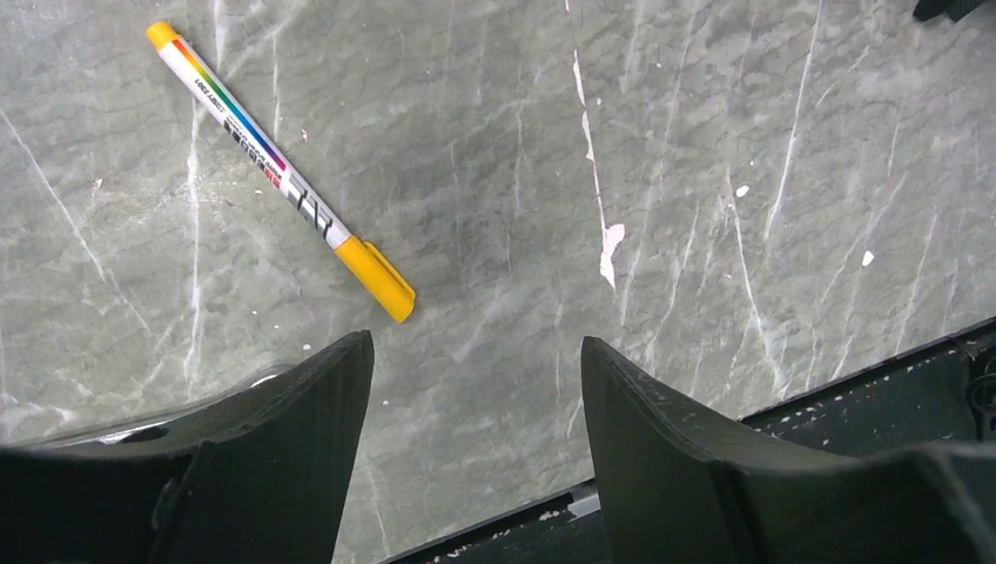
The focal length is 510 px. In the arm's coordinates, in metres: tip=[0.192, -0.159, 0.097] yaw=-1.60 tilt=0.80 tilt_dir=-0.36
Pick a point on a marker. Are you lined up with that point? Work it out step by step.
Marker: at (357, 253)
Going straight down, the gripper lands at: (424, 296)
Error right in the image ≈ -0.030 m
Error up in the image ≈ 0.021 m
Image right, in the arm's axes = (cos(yaw), sin(yaw)) = (cos(-1.60), sin(-1.60)) = (-0.029, -1.000)
Image up, in the arm's axes = (-sin(yaw), cos(yaw)) = (1.000, -0.029)
Move = error right × image right + error up × image up = -0.030 × (-0.029, -1.000) + 0.021 × (1.000, -0.029) = (0.022, 0.029) m
Target = tip + move = (0.192, -0.159) + (0.022, 0.029) = (0.214, -0.130) m
Length of the move = √(0.022² + 0.029²) = 0.036 m
Lined up (within 0.02 m)? 0.036 ≥ 0.02, so no
